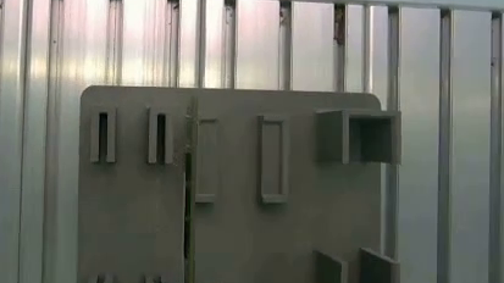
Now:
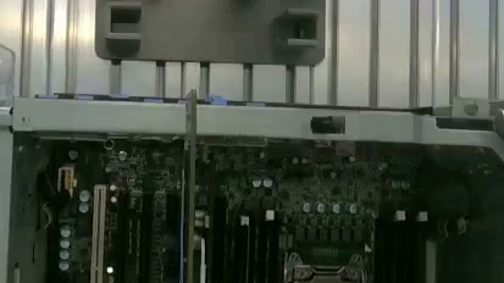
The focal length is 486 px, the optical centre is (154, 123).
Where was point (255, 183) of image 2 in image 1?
out of view
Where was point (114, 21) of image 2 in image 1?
out of view
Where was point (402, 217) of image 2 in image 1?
out of view
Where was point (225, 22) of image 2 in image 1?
out of view
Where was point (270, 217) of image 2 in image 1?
out of view
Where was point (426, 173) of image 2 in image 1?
out of view
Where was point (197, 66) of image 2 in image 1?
out of view
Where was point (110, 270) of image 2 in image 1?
out of view
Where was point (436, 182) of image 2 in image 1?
out of view
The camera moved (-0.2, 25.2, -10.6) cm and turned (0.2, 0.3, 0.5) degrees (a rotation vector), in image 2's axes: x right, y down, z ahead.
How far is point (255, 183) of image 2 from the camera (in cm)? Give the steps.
Match in image 1: out of view, so can't triangulate
Depth by eye ≈ 40.8 cm
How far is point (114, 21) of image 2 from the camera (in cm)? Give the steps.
Match in image 1: out of view, so can't triangulate
Depth by eye ≈ 41.3 cm
